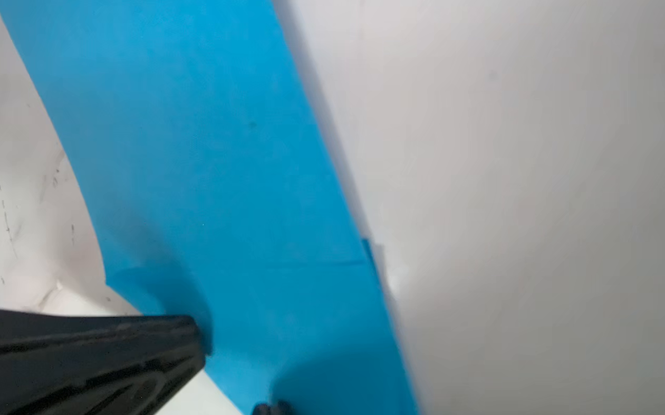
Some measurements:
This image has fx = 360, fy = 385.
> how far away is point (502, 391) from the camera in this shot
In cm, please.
Somewhere near 6.6 centimetres.
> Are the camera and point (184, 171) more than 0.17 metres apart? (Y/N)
N
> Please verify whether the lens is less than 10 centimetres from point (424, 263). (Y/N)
Y
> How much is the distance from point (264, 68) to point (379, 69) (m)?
Roughly 0.022 metres.
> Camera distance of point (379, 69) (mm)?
The depth is 61 millimetres.
